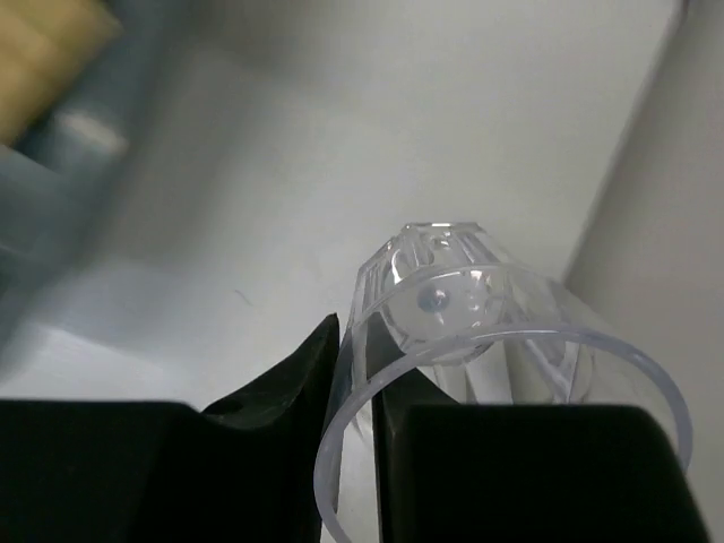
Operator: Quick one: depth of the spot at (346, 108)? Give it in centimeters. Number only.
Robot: 38.0
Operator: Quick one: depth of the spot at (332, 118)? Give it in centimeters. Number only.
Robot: 38.0
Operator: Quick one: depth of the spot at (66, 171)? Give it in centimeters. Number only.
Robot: 35.2
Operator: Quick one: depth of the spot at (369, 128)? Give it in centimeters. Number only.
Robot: 38.6
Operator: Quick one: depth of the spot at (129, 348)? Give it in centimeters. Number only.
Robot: 38.1
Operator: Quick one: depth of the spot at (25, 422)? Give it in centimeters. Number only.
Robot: 3.3
